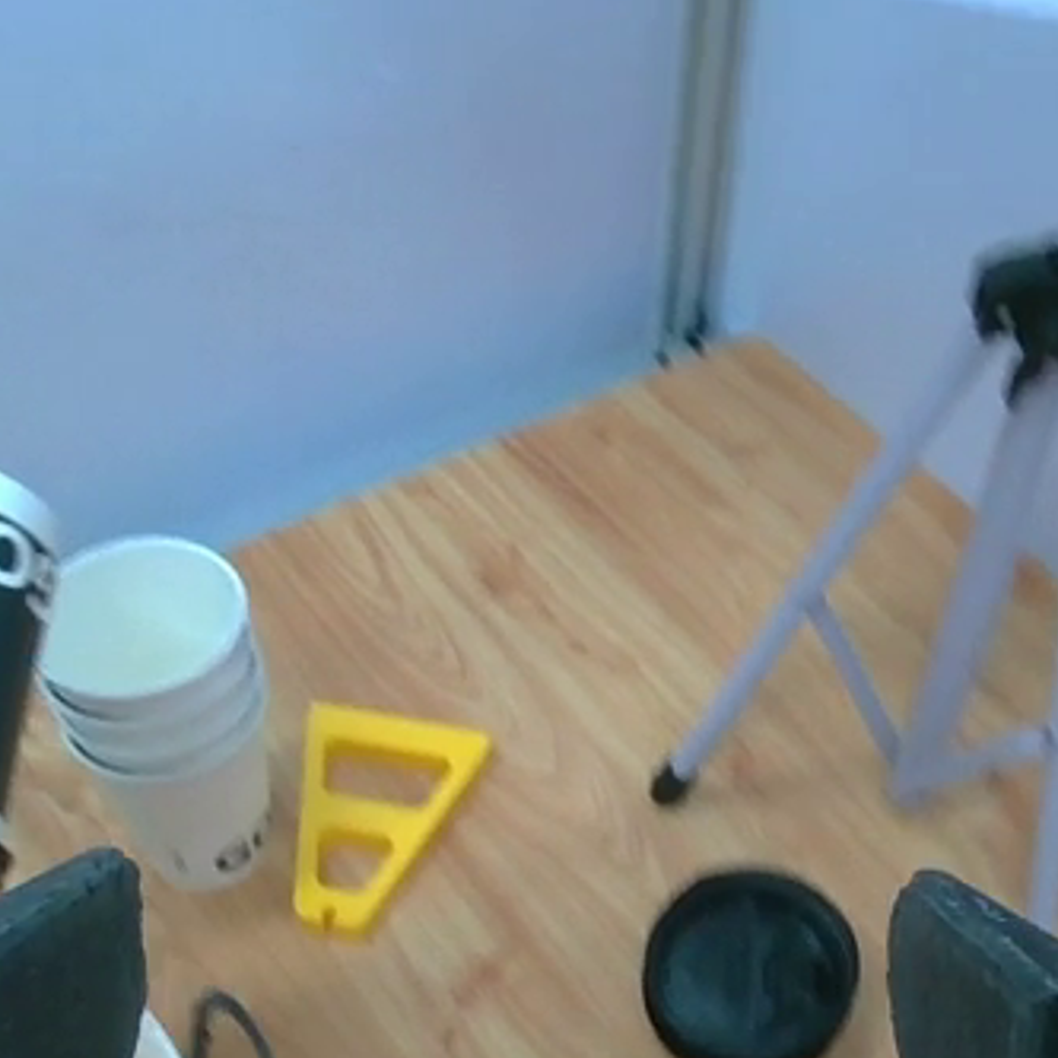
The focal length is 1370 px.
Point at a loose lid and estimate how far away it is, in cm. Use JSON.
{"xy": [754, 973], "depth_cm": 59.8}
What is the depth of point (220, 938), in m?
0.64
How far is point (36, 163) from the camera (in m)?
0.66
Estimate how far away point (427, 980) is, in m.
0.63
